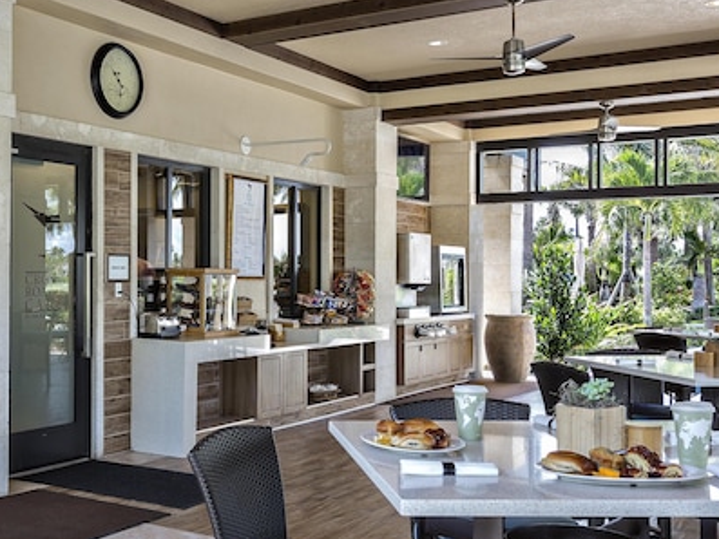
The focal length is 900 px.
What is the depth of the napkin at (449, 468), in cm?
209.0
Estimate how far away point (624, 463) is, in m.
2.03
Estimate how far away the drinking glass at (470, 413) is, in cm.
252.5
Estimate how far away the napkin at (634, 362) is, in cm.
526.6
